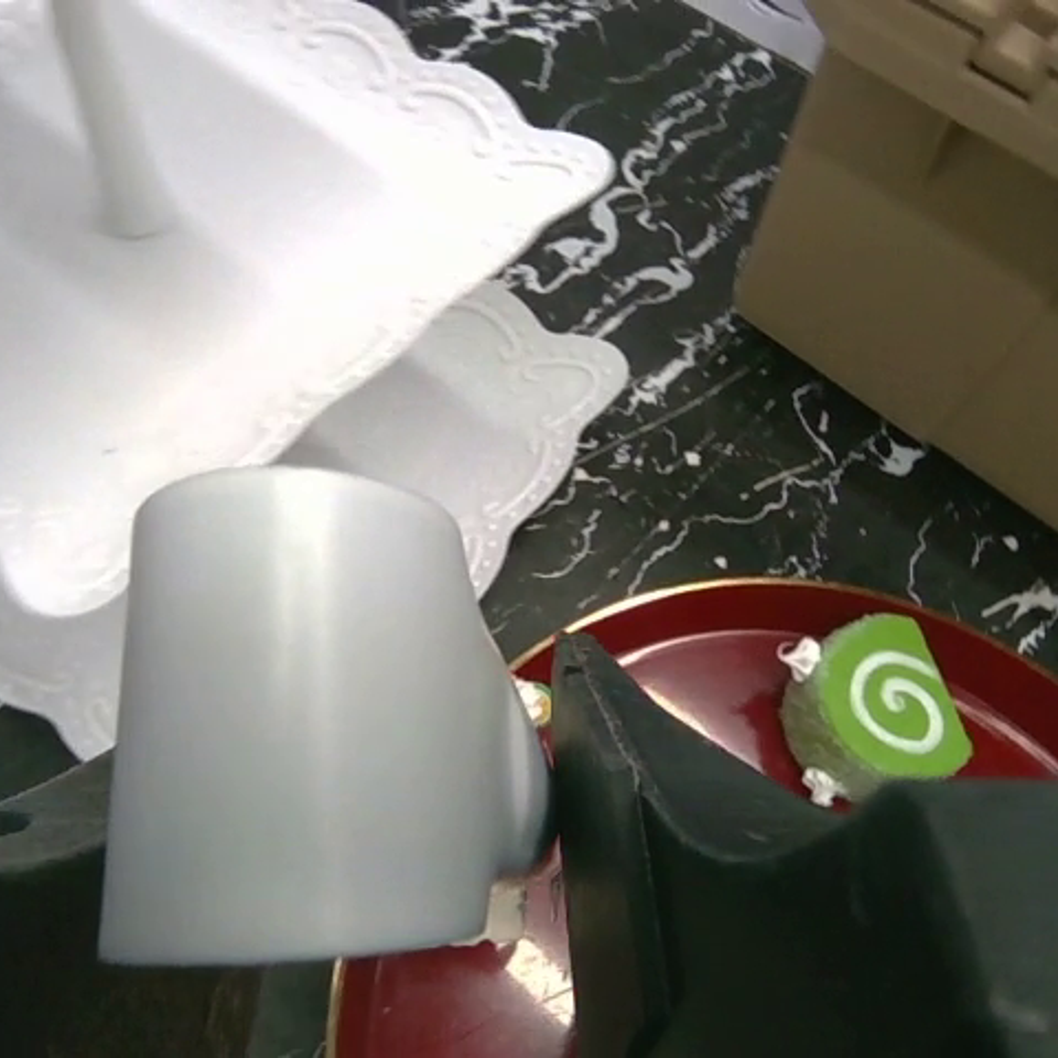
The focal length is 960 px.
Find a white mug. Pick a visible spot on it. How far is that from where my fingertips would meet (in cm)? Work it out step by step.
Where the fingertips would meet: at (431, 652), depth ≈ 14.9 cm
White mug: at (327, 783), depth ≈ 7.0 cm
Ahead = object depth - fingertip depth = 7.0 - 14.9 = -7.9 cm
Right of the fingertips ≈ -0.3 cm
Down from the fingertips ≈ 0.0 cm
Straight-line distance = √(ahead² + right² + down²) = √((-7.9)² + (-0.3)² + 0.0²) = 7.9 cm
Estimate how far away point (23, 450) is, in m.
0.222
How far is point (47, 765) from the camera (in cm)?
32.2
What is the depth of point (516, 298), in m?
0.437
